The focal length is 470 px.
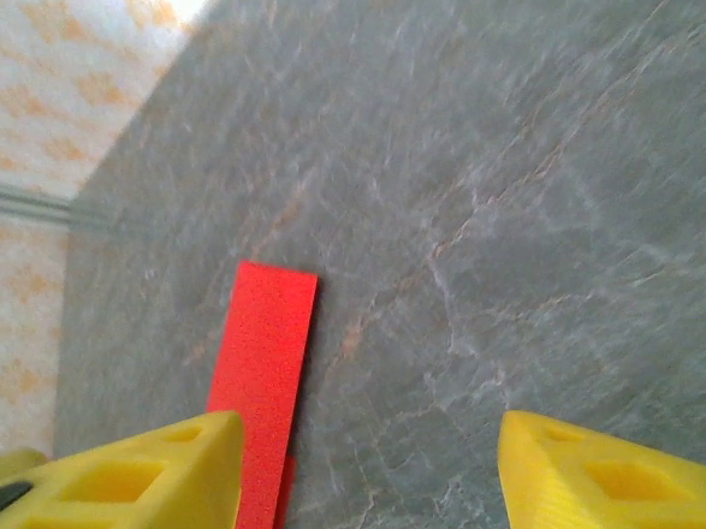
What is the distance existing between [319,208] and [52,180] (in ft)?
1.995

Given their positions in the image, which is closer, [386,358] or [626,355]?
[626,355]

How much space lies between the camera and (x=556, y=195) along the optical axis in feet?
0.572

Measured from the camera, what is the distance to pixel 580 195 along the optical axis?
16.8 centimetres

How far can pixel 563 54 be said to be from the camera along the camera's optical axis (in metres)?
0.180

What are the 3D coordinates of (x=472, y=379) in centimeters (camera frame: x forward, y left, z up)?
(18.9, -4.8, -4.6)

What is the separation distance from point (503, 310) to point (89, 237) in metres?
0.585

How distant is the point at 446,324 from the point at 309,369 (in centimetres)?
9.4

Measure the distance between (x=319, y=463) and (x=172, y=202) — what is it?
28.7 centimetres

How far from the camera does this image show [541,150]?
0.593 feet

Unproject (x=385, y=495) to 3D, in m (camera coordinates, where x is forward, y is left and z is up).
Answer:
(0.213, -0.015, -0.105)

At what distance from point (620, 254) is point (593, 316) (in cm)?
2.3

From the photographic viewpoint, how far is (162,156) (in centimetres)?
46.8

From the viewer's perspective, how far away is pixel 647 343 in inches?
5.74

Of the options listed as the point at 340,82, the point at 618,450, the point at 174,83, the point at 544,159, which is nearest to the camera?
the point at 618,450

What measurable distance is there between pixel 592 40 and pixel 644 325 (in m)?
0.107

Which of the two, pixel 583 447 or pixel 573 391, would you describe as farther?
pixel 573 391

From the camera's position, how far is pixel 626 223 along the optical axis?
0.155 meters

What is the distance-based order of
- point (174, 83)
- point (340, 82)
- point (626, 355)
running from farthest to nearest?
1. point (174, 83)
2. point (340, 82)
3. point (626, 355)

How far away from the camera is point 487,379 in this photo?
0.605 feet

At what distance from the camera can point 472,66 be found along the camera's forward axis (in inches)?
8.31

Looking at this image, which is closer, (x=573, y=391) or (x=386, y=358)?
(x=573, y=391)

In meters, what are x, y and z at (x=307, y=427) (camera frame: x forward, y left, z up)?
(0.258, 0.025, -0.089)
